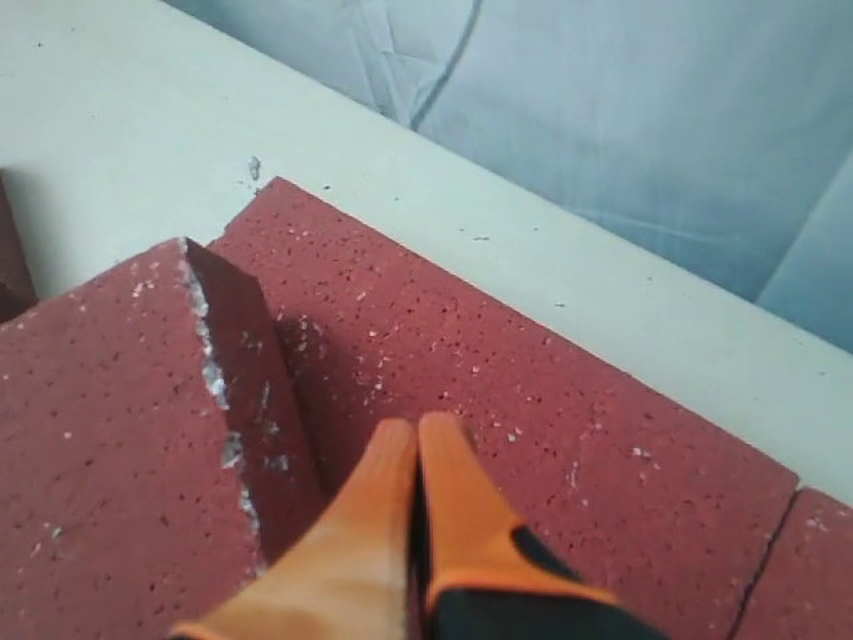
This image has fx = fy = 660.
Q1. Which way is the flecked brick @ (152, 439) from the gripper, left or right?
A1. left

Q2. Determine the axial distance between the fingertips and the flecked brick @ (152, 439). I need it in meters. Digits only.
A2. 0.053

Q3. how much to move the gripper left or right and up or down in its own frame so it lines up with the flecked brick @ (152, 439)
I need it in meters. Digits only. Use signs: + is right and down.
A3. -0.072, 0.028

